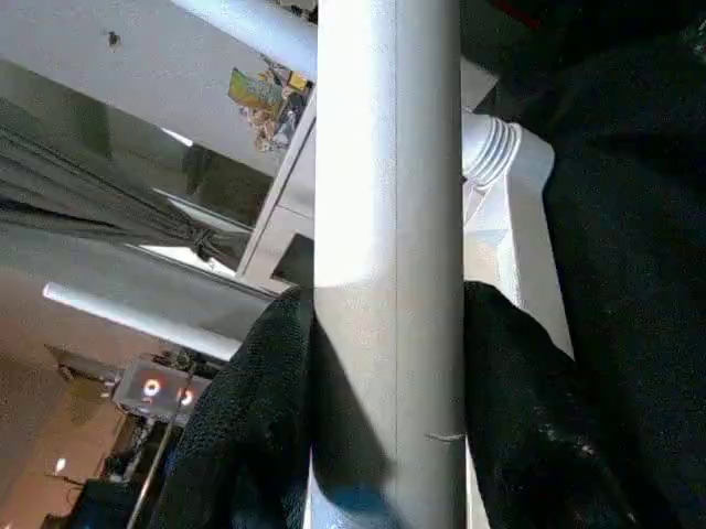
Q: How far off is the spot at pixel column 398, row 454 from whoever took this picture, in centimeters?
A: About 7.8 cm.
